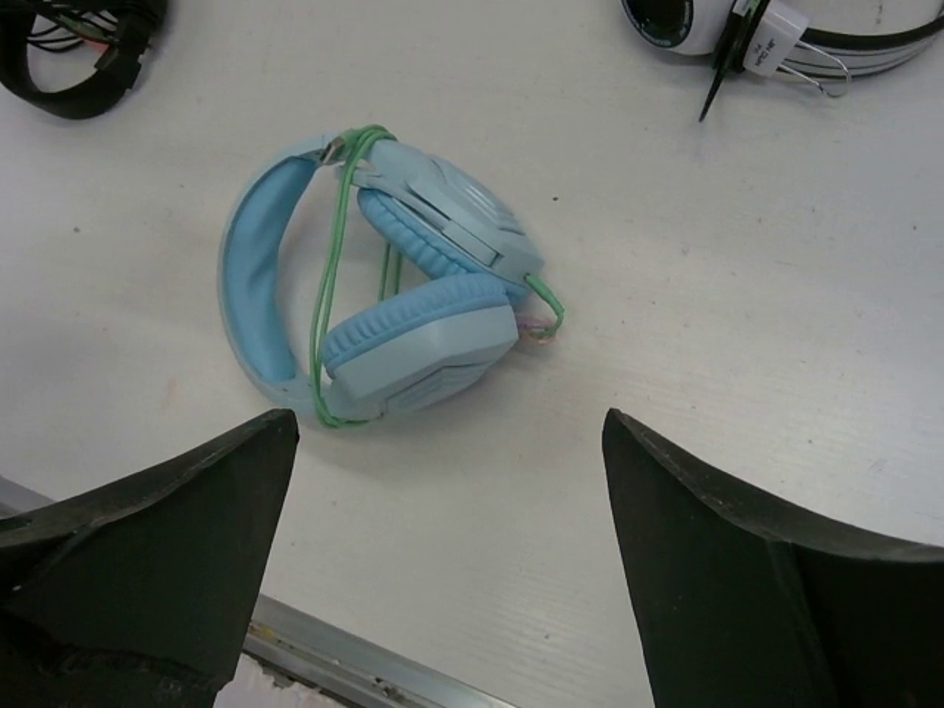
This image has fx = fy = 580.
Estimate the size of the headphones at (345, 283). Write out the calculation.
Real size ≈ 19.8 cm
Edge pixels: (230, 341), (503, 205)
Size in the image = √((503 − 230)² + (341 − 205)²) = 305 px
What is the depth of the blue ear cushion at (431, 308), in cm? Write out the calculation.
Real size ≈ 10.1 cm
Edge pixels: (322, 352), (501, 280)
Size in the image = √((501 − 322)² + (352 − 280)²) = 193 px
Distance from the camera = focal length × real size / size in the image = 580 × 10.1 / 193 = 30.4 cm
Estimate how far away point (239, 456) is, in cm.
11.4
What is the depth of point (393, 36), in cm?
45.8
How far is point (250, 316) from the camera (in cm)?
38.0
